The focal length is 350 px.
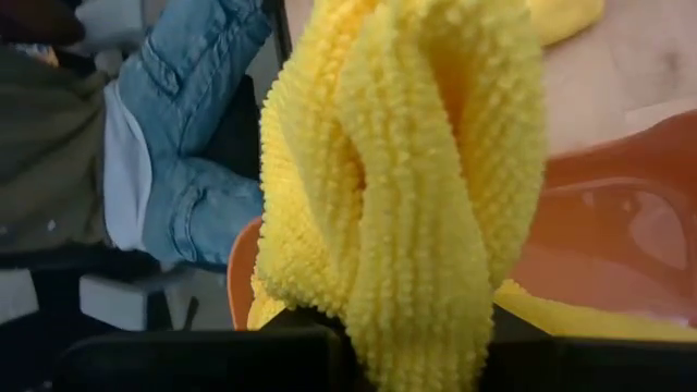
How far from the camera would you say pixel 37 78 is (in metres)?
0.64

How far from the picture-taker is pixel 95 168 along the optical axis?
2.316 ft

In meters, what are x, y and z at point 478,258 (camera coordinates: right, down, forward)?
(0.022, 0.011, 0.061)

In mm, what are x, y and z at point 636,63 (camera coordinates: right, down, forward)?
(169, -79, 206)

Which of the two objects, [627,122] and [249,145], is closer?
[627,122]

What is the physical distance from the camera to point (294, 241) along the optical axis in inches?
2.92

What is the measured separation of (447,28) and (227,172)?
0.68 meters

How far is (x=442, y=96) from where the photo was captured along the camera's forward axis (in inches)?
2.47

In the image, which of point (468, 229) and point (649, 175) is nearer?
point (468, 229)

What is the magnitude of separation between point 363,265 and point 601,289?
0.756 feet

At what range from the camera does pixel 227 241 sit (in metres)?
0.64

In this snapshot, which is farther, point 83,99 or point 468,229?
point 83,99

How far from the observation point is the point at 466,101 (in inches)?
2.45

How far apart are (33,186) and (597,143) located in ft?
2.74

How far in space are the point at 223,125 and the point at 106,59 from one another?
312 mm

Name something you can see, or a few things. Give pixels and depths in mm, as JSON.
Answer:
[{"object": "yellow towel", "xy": [414, 310], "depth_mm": 59}]

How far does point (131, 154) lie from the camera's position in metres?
0.69

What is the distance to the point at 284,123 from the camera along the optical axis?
6.9 cm
